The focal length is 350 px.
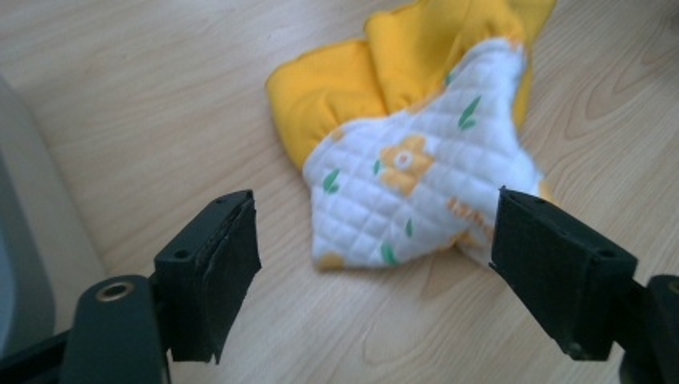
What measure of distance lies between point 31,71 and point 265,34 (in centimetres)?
17.8

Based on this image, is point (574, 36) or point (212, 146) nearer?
point (212, 146)

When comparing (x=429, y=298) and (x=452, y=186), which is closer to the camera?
(x=452, y=186)

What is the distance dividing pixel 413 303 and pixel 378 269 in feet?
0.08

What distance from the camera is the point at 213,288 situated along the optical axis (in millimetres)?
71

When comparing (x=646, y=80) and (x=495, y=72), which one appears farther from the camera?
(x=646, y=80)

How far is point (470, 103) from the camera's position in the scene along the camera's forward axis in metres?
0.16

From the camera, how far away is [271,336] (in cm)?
16.6

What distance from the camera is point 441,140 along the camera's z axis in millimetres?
165

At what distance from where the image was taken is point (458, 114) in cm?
16.3

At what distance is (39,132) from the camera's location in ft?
0.76

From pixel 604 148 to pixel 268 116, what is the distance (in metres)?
0.23

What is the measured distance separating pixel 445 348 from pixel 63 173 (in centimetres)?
24.2

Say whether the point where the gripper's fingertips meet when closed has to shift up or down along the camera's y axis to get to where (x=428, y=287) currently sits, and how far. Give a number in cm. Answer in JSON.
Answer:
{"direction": "down", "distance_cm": 4.2}

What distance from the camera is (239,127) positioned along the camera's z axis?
9.24 inches

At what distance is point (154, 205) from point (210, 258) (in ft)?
0.51

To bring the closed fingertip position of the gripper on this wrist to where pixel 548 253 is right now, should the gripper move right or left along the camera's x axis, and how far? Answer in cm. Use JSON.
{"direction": "right", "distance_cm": 3.7}

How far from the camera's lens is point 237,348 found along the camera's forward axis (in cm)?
16.4

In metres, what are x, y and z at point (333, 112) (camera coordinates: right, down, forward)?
(-0.003, -0.045, 0.197)

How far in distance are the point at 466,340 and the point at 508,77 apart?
12.5cm

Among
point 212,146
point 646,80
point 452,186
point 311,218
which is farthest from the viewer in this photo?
point 646,80

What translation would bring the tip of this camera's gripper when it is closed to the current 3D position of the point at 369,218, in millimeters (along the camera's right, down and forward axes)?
(5, 6, 60)

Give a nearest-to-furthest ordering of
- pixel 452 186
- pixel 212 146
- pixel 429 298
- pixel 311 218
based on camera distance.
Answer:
1. pixel 452 186
2. pixel 429 298
3. pixel 311 218
4. pixel 212 146

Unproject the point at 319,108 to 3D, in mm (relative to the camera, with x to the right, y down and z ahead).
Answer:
(-12, -48, 199)

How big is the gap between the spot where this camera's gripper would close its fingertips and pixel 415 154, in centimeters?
6.7

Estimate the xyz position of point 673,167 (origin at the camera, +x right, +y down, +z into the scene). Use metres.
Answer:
(0.215, -0.016, 0.222)

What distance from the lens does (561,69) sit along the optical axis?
27.1 cm
